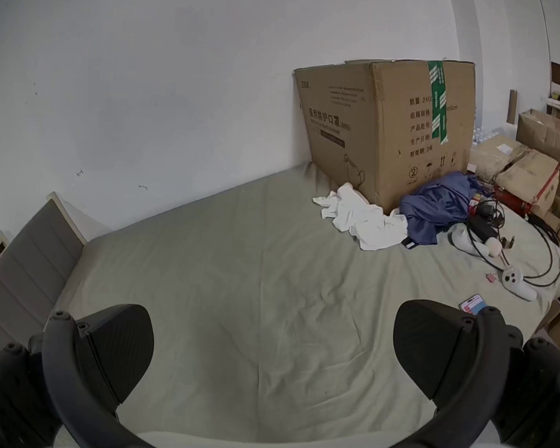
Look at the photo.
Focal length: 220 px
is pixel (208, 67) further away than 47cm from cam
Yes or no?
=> yes
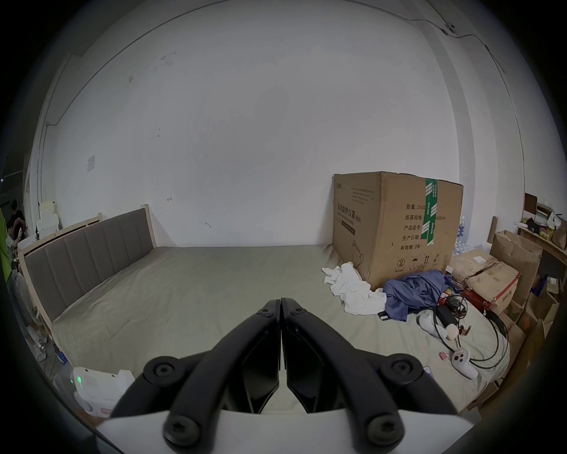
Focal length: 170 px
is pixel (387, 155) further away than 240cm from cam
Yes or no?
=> no
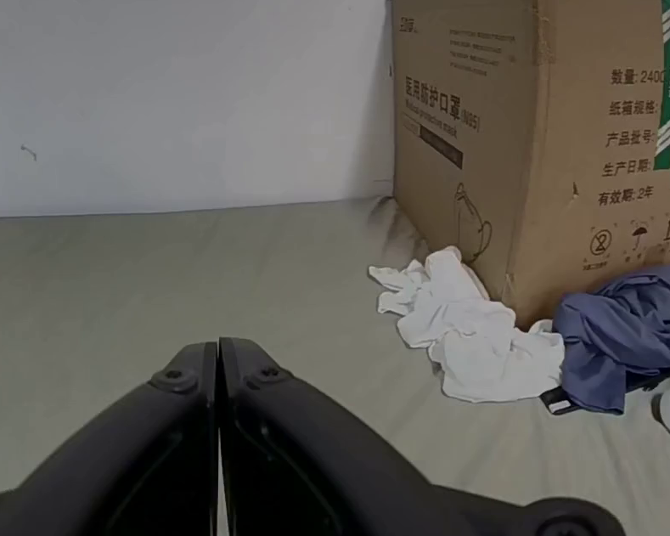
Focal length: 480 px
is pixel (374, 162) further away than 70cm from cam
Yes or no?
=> yes
